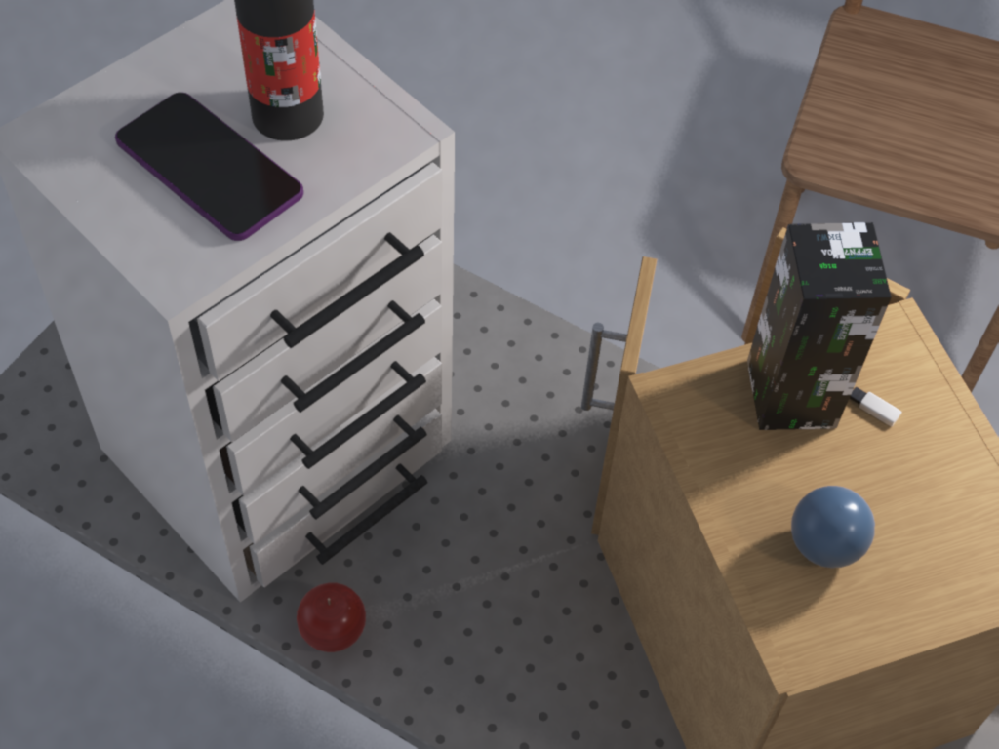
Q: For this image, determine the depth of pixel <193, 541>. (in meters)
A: Depth: 1.55 metres.
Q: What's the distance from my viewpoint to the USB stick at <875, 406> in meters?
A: It's about 1.31 metres away.
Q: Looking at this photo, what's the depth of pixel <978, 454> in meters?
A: Roughly 1.30 metres.
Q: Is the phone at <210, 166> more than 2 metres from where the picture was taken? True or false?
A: false
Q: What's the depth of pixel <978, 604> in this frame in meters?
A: Estimated at 1.22 metres.
